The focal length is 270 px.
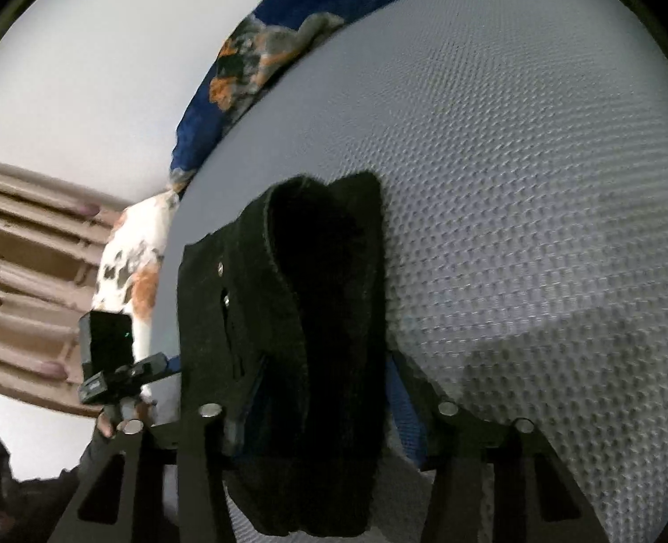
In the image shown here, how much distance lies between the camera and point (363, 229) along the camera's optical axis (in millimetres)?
139

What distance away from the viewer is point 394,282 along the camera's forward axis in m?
0.132

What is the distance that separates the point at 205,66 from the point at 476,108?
22.69 inches

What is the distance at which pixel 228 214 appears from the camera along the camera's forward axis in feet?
1.086

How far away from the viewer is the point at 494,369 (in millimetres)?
87

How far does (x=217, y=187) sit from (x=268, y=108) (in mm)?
158

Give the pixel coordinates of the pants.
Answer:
[311,296]

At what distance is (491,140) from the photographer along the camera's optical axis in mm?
108

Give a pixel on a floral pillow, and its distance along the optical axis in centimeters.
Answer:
(128, 260), 67.8 centimeters

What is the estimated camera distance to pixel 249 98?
42.2 centimetres

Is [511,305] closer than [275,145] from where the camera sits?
Yes

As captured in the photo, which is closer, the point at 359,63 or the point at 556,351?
the point at 556,351

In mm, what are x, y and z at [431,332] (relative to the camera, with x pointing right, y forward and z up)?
(43, 111, -26)

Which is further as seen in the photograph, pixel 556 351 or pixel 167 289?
pixel 167 289

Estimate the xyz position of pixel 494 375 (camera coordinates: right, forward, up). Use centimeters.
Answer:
(6.2, 8.7, -3.9)

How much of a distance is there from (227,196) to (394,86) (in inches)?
10.73

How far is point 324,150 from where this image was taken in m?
0.207

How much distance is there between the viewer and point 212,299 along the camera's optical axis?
20.2 centimetres

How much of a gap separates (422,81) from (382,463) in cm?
23.0
